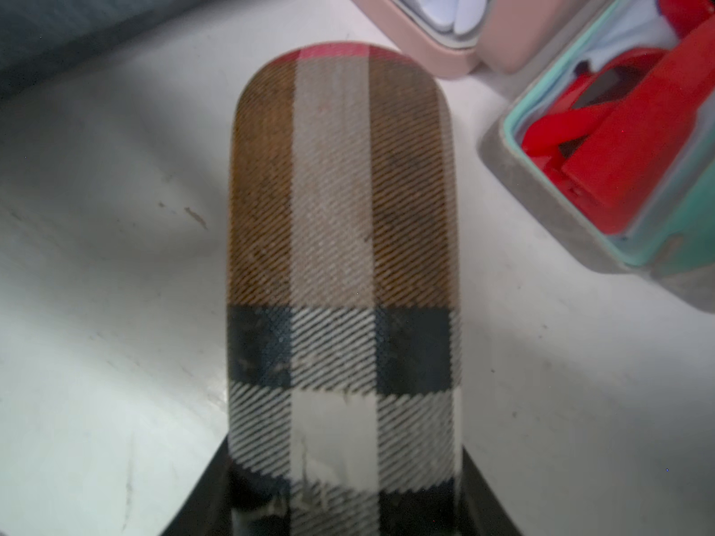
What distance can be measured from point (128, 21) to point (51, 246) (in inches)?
3.17

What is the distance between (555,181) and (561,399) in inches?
2.86

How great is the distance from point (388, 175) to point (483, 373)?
8.0 cm

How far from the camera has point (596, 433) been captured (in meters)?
0.113

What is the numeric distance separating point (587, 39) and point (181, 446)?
191 millimetres

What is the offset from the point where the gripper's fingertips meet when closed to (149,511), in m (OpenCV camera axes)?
(-0.065, 0.026, 0.001)

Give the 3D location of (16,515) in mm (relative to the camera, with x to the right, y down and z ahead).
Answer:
(-114, 77, 93)

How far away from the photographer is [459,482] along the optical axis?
0.206ft

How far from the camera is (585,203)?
0.107 metres

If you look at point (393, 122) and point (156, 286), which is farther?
point (156, 286)

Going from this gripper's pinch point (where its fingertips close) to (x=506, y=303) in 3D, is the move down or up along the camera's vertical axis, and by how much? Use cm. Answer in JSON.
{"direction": "up", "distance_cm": 3.8}

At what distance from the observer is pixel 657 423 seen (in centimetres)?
11.5

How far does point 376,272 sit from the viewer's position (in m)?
0.061

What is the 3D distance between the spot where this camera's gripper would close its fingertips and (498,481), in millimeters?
59

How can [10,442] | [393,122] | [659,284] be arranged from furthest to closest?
[659,284] → [10,442] → [393,122]

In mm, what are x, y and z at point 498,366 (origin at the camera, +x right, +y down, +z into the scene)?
(50, 33, 111)

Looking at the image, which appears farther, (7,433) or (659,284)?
(659,284)

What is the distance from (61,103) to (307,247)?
120 millimetres

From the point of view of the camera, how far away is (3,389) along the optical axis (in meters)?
0.096

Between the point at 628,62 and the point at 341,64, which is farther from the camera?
the point at 628,62

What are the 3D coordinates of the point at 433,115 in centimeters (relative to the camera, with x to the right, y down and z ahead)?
(1.8, -3.4, 7.3)

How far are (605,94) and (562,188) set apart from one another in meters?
0.034

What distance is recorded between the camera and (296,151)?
0.215 ft

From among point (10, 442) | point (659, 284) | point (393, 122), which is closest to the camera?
point (393, 122)

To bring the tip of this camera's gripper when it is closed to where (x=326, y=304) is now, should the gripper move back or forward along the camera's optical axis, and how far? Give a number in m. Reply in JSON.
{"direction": "back", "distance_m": 0.037}

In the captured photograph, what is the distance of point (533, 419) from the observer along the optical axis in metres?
0.111

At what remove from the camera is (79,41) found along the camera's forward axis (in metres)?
0.100
